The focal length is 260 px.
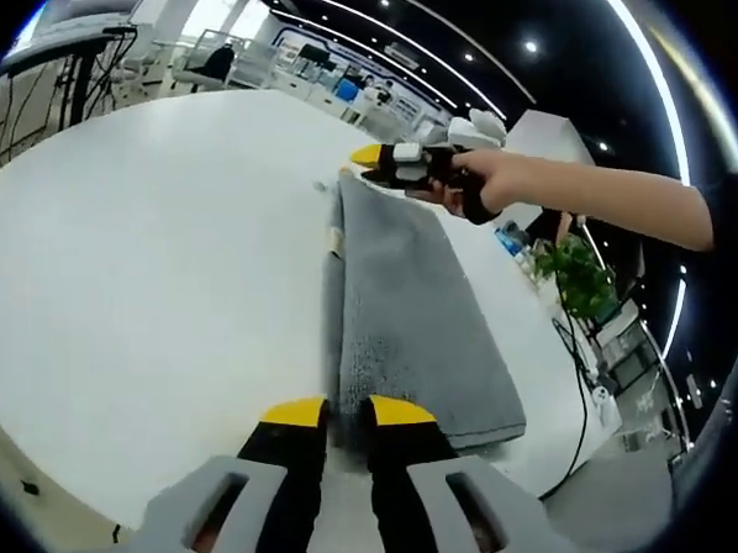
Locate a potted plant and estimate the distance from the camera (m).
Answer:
(576, 275), 0.691 m

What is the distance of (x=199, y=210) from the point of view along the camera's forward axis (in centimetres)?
16.1

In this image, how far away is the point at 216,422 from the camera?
8.5 cm

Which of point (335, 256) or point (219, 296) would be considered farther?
point (335, 256)

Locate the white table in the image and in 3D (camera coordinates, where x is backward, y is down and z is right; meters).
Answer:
[145, 251], at (-0.112, -0.016, -0.132)

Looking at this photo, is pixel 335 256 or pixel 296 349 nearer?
pixel 296 349

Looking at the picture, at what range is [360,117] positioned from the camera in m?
2.380

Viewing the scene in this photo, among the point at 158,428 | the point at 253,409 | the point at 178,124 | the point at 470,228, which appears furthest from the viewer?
the point at 470,228

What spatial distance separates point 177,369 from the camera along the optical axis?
0.088 m

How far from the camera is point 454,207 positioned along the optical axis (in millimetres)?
286

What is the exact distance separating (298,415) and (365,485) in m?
0.061

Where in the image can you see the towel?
(404, 306)

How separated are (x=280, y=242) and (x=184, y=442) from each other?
0.509 ft

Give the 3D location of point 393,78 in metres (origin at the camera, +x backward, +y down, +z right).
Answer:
(-4.819, -4.624, 0.621)

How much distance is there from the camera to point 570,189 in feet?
0.592

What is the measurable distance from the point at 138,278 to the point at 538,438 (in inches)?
15.19

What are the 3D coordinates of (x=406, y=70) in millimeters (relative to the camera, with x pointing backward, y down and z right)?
(-4697, -4810, 946)

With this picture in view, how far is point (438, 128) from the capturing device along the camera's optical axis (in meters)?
3.222

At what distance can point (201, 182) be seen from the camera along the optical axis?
183 millimetres

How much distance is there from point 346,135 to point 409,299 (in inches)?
26.49
